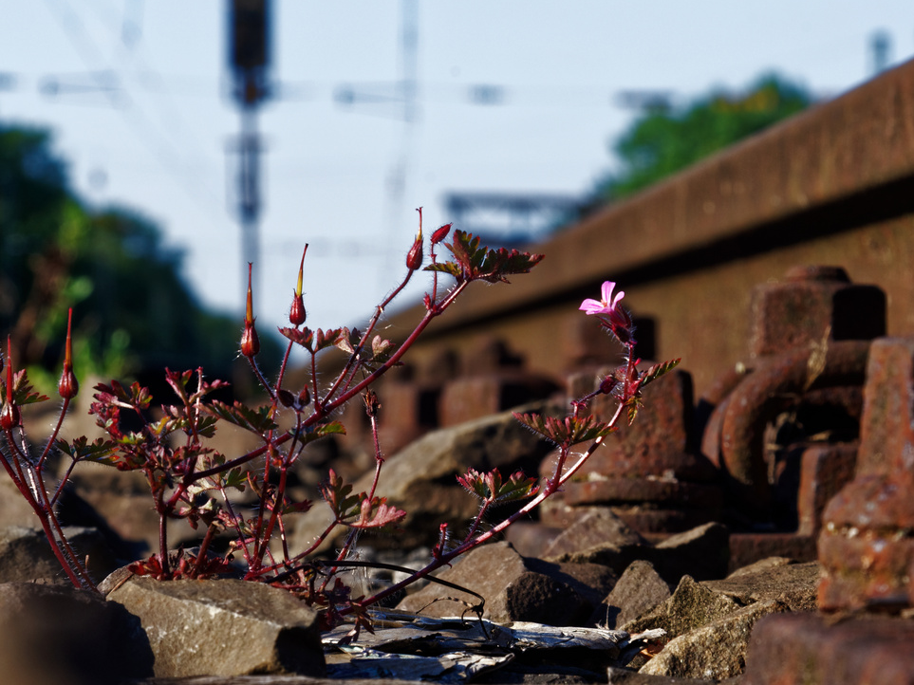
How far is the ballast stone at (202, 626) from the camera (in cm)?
195.0
